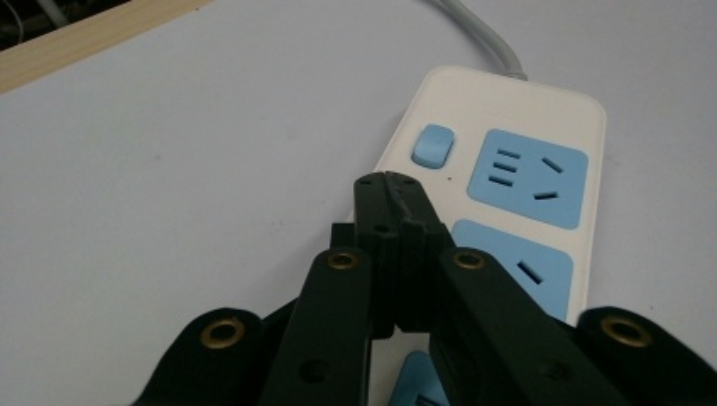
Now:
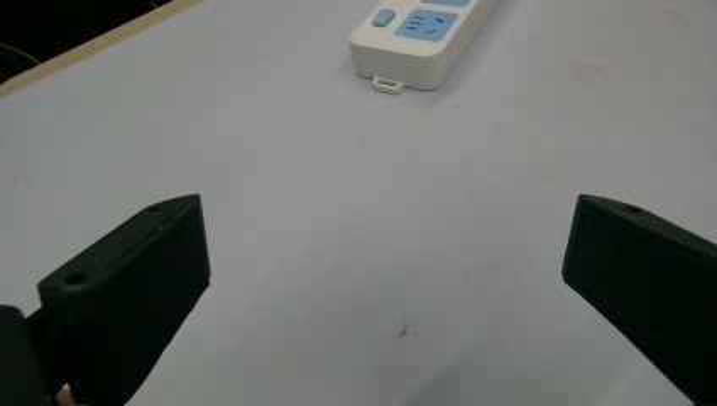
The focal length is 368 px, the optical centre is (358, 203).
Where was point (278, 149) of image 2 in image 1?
out of view
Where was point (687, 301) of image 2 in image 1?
on the gripper
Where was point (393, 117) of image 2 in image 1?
out of view
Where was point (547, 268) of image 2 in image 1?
out of view
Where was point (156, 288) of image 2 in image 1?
on the gripper
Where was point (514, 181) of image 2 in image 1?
out of view
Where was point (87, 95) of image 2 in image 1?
out of view
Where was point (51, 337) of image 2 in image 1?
on the gripper
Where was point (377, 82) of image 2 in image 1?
out of view
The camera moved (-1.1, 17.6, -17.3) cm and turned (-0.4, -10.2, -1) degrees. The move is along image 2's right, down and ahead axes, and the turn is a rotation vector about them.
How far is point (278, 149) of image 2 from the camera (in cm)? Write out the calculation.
Match in image 1: out of view, so can't triangulate
Estimated depth ≈ 24.6 cm
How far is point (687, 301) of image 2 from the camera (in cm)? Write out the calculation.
Match in image 1: it moves with the camera, so can't triangulate
Estimated depth ≈ 6.7 cm
